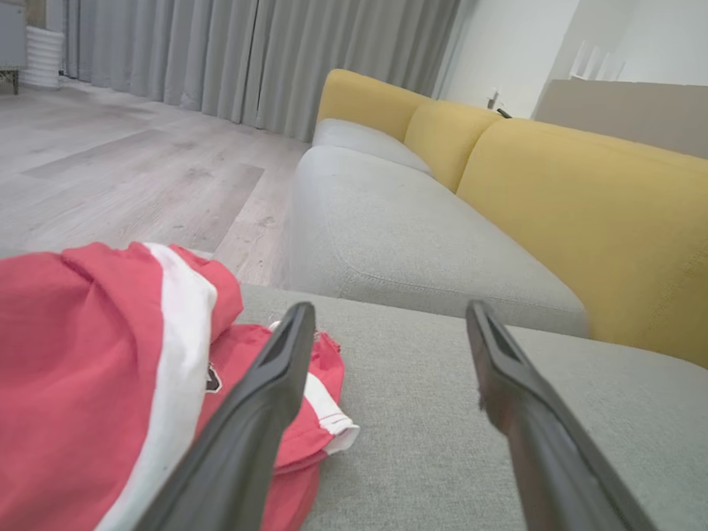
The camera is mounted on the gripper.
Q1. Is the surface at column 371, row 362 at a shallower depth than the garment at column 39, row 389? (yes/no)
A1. no

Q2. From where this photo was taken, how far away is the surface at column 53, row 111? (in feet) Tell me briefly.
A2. The depth is 7.2 feet.

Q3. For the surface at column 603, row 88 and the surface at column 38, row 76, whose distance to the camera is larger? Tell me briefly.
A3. I'd go with the surface at column 38, row 76.

